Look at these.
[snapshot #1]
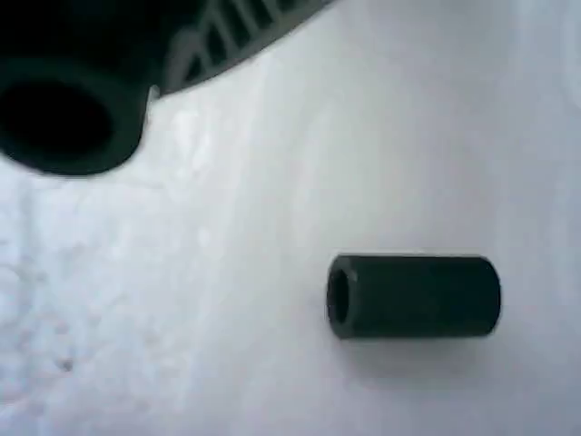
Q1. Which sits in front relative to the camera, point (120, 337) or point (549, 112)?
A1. Point (120, 337)

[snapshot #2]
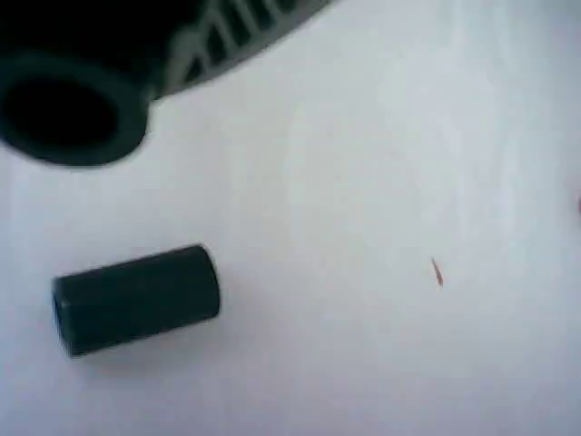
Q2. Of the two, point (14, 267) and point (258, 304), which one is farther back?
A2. Point (258, 304)

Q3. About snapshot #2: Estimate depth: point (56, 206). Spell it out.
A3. Eleven centimetres

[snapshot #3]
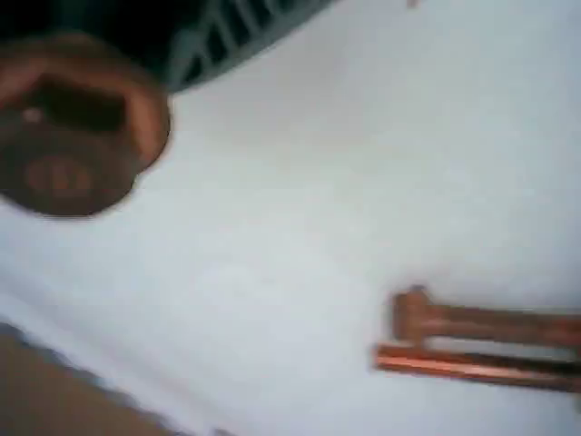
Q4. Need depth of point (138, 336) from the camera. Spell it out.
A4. Sixteen centimetres

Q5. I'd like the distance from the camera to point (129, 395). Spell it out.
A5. Seventeen centimetres

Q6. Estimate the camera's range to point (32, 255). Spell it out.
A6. Fifteen centimetres

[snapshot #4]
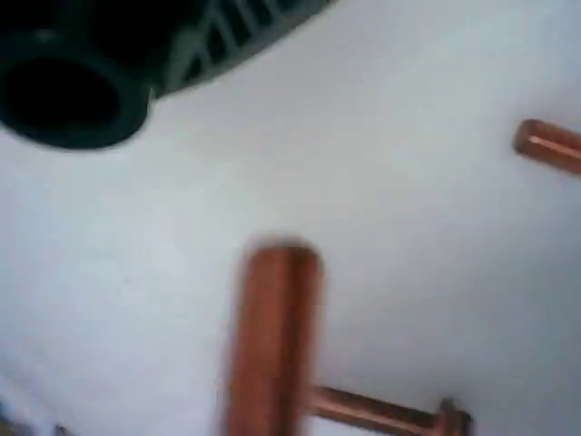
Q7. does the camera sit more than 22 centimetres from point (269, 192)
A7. No

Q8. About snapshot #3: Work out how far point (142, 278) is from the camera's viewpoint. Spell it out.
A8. Sixteen centimetres

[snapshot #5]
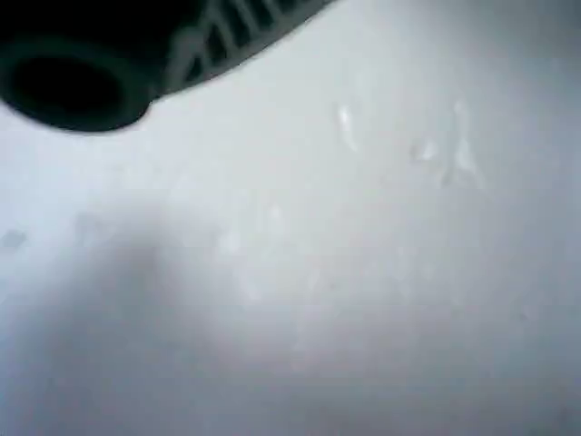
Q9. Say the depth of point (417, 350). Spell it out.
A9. Six centimetres

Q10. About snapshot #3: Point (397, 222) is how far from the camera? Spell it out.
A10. Fourteen centimetres

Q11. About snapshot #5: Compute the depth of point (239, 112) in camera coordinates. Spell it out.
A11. Six centimetres

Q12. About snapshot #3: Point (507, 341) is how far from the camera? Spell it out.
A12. Fourteen centimetres

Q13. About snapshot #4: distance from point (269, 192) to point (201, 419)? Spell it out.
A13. Nine centimetres

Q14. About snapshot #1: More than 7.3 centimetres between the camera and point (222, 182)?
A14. Yes

